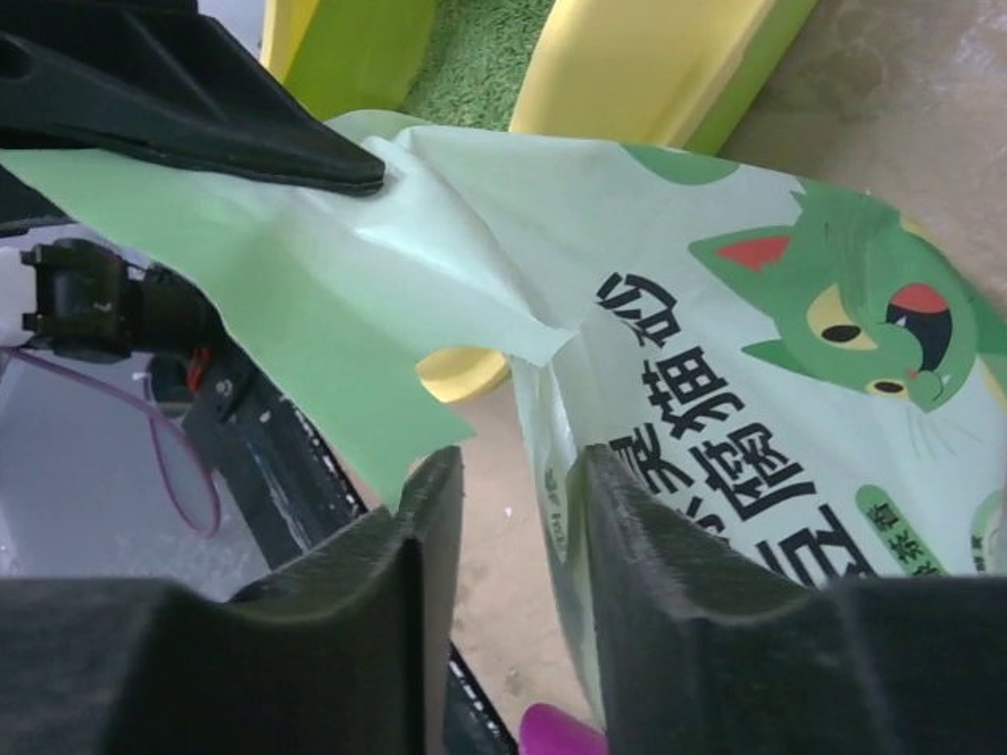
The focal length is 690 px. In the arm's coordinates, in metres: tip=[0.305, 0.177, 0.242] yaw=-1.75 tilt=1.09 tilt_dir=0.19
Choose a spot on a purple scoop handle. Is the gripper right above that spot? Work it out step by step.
Purple scoop handle: at (547, 727)
Spot straight below the gripper: (790, 443)
Error right in the image ≈ -0.116 m
Error up in the image ≈ -0.149 m
Image right, in the arm's axes = (cos(yaw), sin(yaw)) = (cos(-1.75), sin(-1.75)) = (-0.178, -0.984)
Image up, in the arm's axes = (-sin(yaw), cos(yaw)) = (0.984, -0.178)
Move = error right · image right + error up · image up = -0.116 · (-0.178, -0.984) + (-0.149) · (0.984, -0.178) = (-0.126, 0.141) m
New position = tip + move = (0.305, 0.177) + (-0.126, 0.141) = (0.179, 0.318) m
Distance to move = √((-0.126)² + 0.141²) = 0.189 m
Lined up (within 0.02 m)? 0.189 ≥ 0.02, so no
